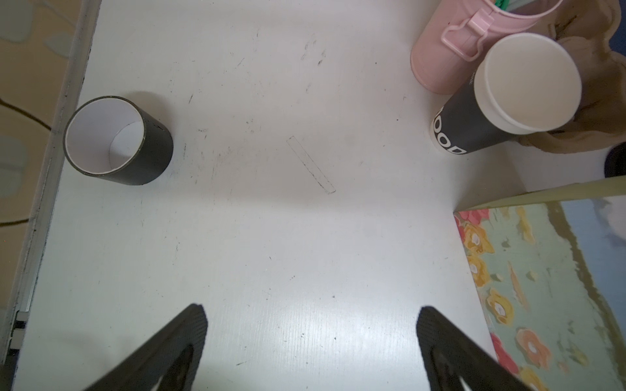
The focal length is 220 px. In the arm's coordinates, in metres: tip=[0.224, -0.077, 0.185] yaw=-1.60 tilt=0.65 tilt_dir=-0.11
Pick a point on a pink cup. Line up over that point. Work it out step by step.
Pink cup: at (468, 25)
Going straight down, the gripper lands at: (300, 267)
Offset right in the picture ≈ 0.162 m
Offset up in the picture ≈ 0.227 m
Picture right, in the arm's axes = (cos(yaw), sin(yaw)) = (cos(-1.60), sin(-1.60)) = (-0.029, -1.000)
Picture up, in the arm's axes = (-sin(yaw), cos(yaw)) = (1.000, -0.029)
Move = offset right * picture right + offset up * picture up = 0.162 * (-0.029, -1.000) + 0.227 * (1.000, -0.029) = (0.222, -0.169) m
New position = tip + move = (0.224, -0.077) + (0.222, -0.169) = (0.446, -0.246) m
Distance to move = sqrt(0.222^2 + (-0.169)^2) = 0.279 m
Lined up already (within 0.02 m)? 0.279 >= 0.02, so no
